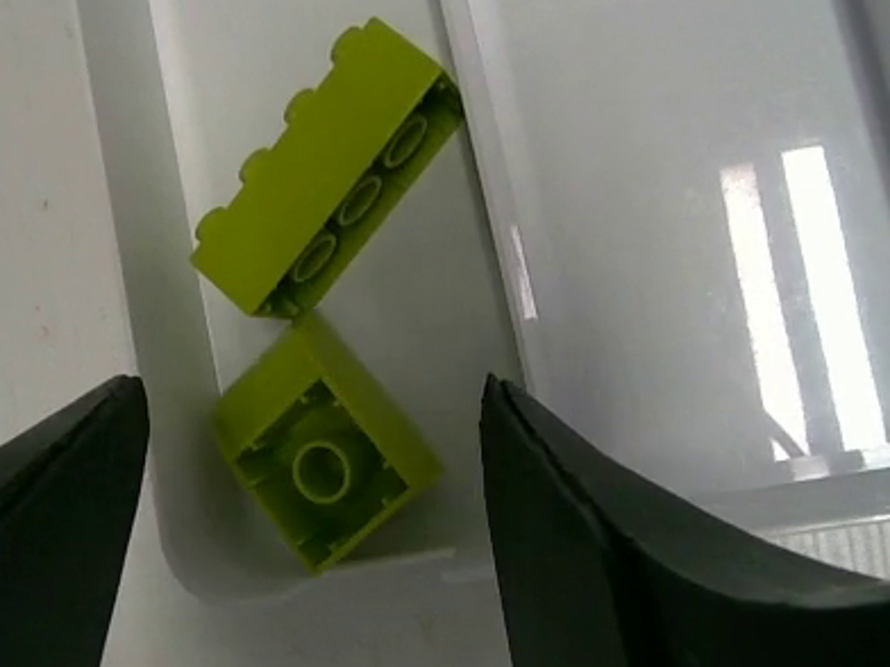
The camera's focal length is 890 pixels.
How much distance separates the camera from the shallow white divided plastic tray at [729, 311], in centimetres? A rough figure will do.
around 18 cm
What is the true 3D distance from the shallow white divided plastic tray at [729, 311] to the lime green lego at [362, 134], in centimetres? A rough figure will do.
around 8 cm
